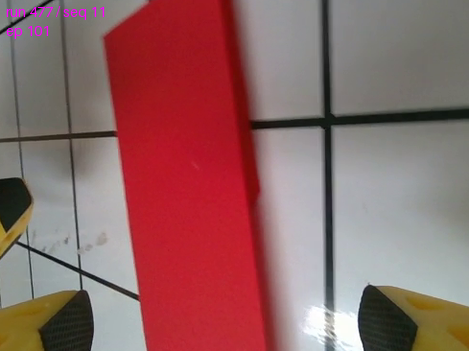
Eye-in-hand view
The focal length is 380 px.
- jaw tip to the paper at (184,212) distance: 9.8 cm.
